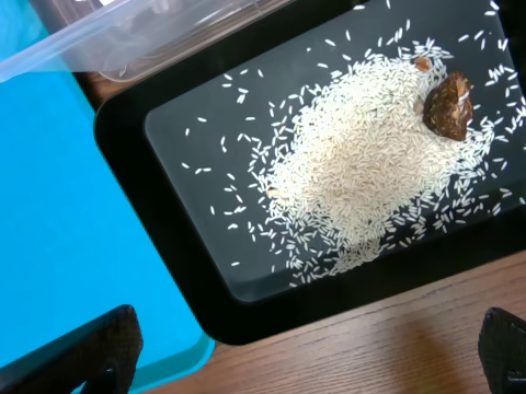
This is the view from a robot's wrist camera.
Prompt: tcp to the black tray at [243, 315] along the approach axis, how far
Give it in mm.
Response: approx. 141 millimeters

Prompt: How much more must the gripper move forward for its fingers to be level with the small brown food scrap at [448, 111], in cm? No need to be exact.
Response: approx. 14 centimeters

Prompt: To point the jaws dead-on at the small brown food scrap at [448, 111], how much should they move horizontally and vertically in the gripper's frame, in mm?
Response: 81 millimeters right, 30 millimeters up

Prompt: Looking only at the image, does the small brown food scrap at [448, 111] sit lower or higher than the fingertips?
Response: higher

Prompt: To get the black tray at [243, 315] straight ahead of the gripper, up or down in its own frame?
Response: down

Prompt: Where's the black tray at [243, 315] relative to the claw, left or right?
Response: left

